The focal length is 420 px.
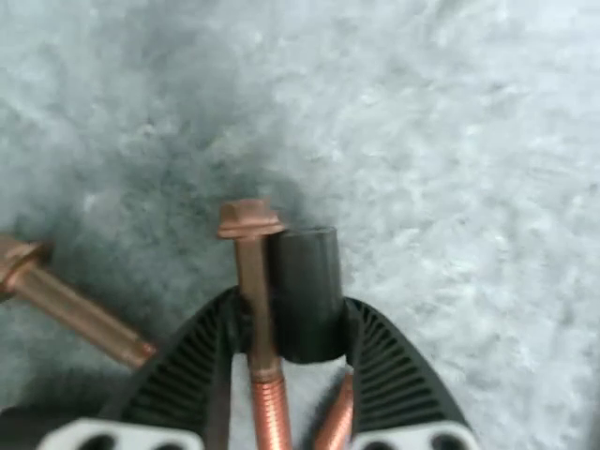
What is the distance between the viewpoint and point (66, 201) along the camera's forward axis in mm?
131

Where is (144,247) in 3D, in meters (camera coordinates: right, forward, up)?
(-0.052, 0.133, -0.007)

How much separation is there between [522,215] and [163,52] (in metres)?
0.14

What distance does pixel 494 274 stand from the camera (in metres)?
0.15

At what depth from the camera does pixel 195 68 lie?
14.3 cm

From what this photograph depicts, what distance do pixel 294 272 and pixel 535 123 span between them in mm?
117

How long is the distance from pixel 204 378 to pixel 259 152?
0.08 m

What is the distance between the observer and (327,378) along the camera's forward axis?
13.5cm

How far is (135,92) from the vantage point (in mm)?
139

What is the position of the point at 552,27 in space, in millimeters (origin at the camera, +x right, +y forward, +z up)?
(98, 171, 80)

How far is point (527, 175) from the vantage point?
158mm

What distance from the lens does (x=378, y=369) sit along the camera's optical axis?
93 mm

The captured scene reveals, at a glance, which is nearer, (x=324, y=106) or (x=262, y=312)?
(x=262, y=312)

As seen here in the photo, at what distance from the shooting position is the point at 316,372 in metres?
0.14

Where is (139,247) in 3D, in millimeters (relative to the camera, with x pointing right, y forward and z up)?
(-54, 133, -7)

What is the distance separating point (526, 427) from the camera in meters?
0.14

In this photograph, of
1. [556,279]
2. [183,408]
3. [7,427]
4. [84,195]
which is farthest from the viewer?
[556,279]

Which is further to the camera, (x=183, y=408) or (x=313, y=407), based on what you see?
(x=313, y=407)

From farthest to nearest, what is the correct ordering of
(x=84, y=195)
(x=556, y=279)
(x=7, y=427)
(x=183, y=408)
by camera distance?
(x=556, y=279) > (x=84, y=195) > (x=7, y=427) > (x=183, y=408)

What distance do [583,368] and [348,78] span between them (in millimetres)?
133

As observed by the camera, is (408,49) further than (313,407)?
Yes

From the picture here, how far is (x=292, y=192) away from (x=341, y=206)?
1.8cm

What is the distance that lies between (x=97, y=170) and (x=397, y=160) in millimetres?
100
